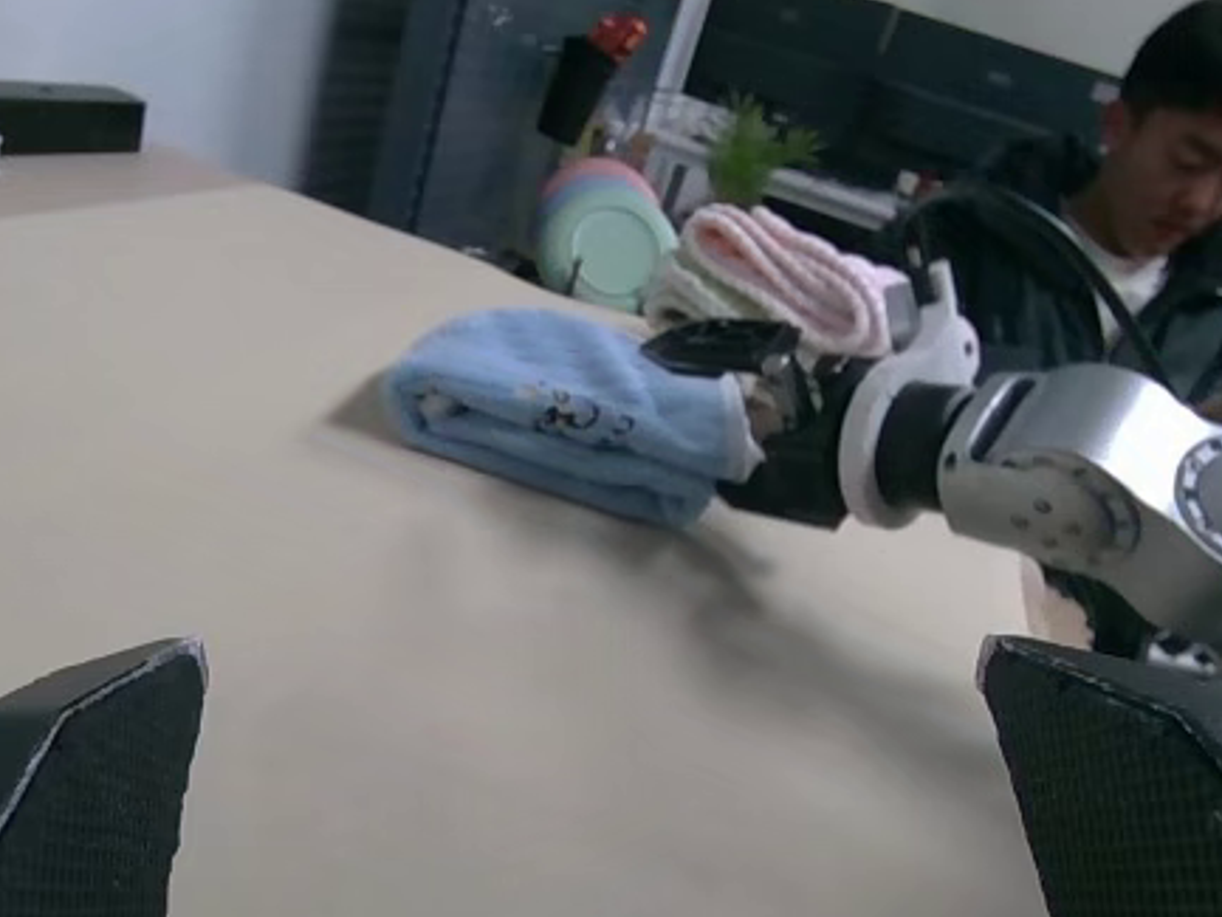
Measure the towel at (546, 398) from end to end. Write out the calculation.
Physical span ≈ 15.5 cm
Edges: (409, 353), (752, 467)
Span in the image = √((752 − 409)² + (467 − 353)²) = 361 px
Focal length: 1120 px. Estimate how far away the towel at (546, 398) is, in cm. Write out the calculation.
Distance = focal length × physical span ÷ span in the image = 1120 × 15.5 ÷ 361 = 48.1 cm
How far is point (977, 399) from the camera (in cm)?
39.2
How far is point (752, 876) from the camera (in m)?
0.298
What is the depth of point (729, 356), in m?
0.416
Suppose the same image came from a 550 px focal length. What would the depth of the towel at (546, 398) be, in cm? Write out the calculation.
Distance = focal length × physical span ÷ span in the image = 550 × 15.5 ÷ 361 = 23.6 cm
